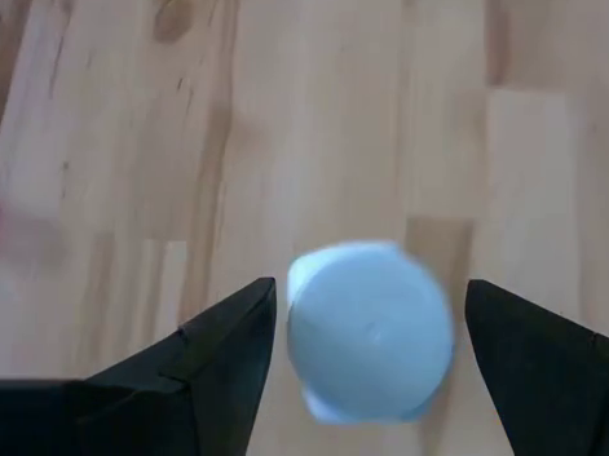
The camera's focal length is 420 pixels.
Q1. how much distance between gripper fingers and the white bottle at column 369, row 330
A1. Distance is 0.6 inches.

